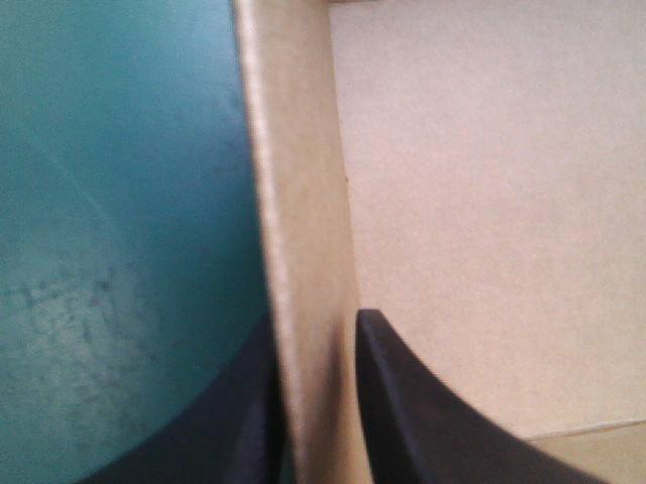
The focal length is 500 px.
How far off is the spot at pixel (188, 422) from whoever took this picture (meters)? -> 0.074 m
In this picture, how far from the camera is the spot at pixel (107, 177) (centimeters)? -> 18.3 cm
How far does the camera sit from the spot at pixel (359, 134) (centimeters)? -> 17.5 cm
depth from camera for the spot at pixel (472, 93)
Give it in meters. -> 0.175 m
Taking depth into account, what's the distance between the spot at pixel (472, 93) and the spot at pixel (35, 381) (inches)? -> 7.5 in
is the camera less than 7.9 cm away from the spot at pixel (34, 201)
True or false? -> false
